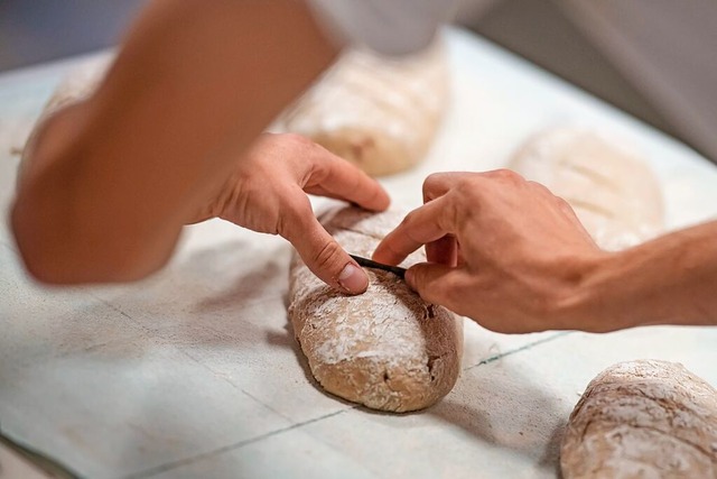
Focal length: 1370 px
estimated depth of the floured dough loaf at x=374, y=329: 103.6 centimetres
